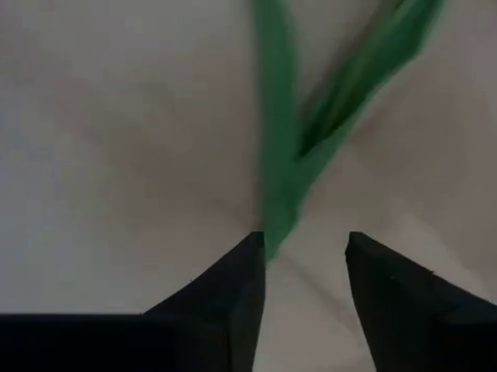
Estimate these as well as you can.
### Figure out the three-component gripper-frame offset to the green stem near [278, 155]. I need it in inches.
Estimate: 0.4 inches left, 0.9 inches up and 0.9 inches forward.

